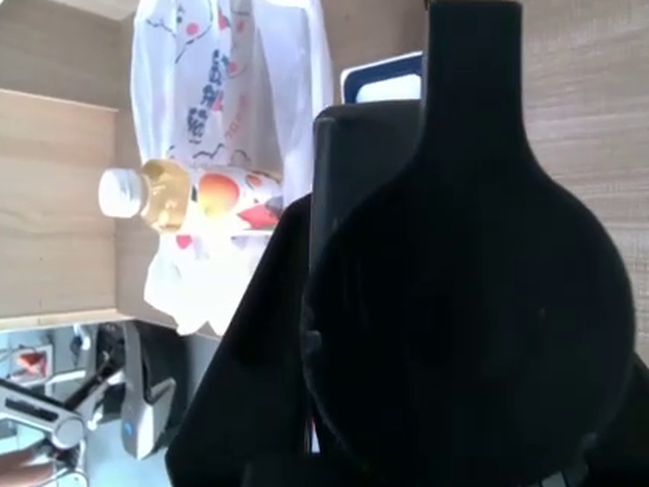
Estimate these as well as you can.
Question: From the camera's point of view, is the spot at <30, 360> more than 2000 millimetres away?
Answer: yes

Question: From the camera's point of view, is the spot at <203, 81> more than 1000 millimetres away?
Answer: no

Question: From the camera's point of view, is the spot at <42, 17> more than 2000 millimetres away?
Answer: no

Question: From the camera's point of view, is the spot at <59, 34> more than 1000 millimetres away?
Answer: no

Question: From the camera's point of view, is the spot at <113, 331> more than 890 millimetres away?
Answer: yes

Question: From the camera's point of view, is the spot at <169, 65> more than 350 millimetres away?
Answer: yes

